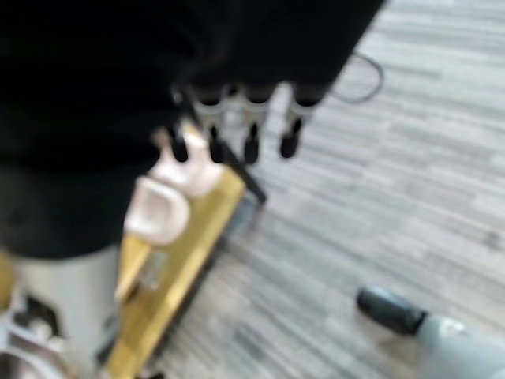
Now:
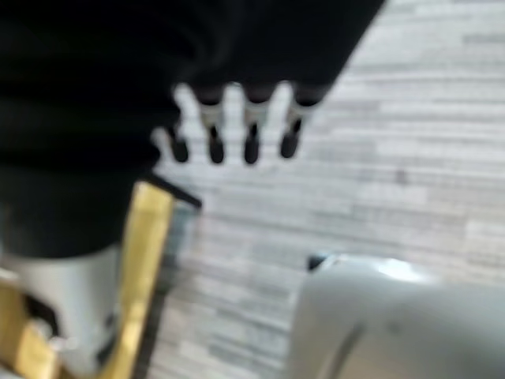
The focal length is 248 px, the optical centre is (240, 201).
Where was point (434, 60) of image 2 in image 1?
out of view
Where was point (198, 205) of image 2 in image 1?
[262, 200]
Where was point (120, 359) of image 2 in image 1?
[159, 313]
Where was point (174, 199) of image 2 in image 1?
[245, 188]
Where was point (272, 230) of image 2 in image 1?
[330, 248]
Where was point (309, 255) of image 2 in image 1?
[362, 285]
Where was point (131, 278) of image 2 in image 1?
[188, 246]
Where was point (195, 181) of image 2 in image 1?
[265, 175]
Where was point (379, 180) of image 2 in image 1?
[466, 235]
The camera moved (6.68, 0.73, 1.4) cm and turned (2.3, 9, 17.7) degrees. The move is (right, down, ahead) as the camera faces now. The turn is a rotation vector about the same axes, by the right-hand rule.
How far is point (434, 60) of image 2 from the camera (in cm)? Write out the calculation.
Match in image 1: out of view, so can't triangulate
Depth by eye: about 56.5 cm
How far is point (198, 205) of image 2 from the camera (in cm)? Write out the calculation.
Match in image 1: (262, 200)
Lens distortion: small
Corrected for the turn = (262, 200) rotated by (-2.3, -9, -17.7) degrees = (224, 209)
Parallax in x = 224 - 198 = 26 px
Pixels from centre = 224 - 240 = -16 px
Depth = (focal length * move right - pixels from centre * move ahead) / parallax = (248 * 6.68 - (-16) * 1.4) / 26 = (1656.64 - (-22.4)) / 26 = 1679.04 / 26 = 64.6 cm
